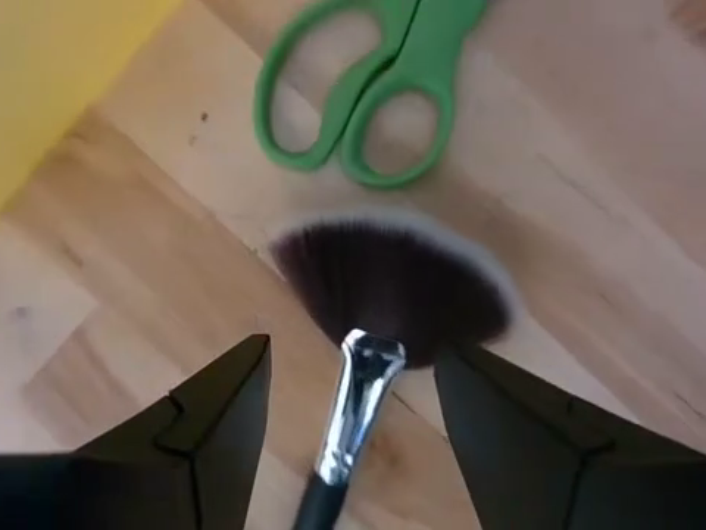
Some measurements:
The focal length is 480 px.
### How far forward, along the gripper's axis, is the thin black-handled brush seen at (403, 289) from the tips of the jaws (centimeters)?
Something like 3.4 centimeters.

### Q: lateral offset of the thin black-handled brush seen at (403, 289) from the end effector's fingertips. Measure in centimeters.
From here, 1.6 centimeters right.

